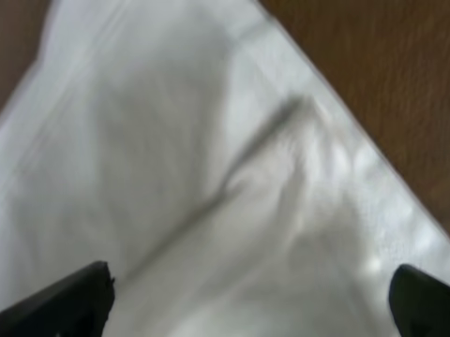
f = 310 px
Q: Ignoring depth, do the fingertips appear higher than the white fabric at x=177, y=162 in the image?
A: No.
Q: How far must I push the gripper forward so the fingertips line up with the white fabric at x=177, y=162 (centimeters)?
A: 8.3 cm.
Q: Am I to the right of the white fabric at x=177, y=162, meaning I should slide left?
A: Yes.
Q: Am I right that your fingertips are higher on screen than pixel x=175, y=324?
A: Yes.
